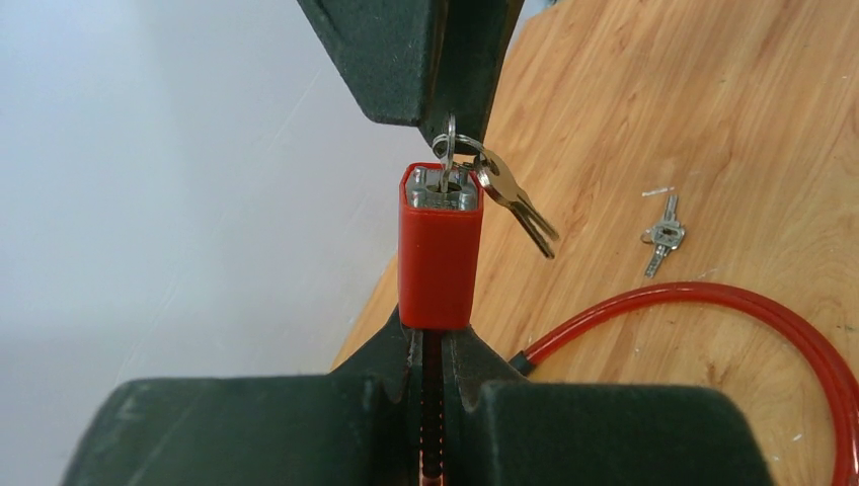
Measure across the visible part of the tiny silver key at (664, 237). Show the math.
Real span ≈ 2.5 cm
Edge pixels: (650, 228), (678, 247)
Span in pixels = √((678 - 650)² + (247 - 228)²) = 34 px
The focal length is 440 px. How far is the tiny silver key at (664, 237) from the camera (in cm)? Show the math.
Distance from the camera = focal length × real span / span in pixels = 440 × 2.5 / 34 = 32.4 cm
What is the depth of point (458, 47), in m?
0.104
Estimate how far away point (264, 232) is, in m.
0.596
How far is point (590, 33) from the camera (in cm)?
56.8
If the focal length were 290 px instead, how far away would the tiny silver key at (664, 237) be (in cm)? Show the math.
Distance from the camera = focal length × real span / span in pixels = 290 × 2.5 / 34 = 21.3 cm
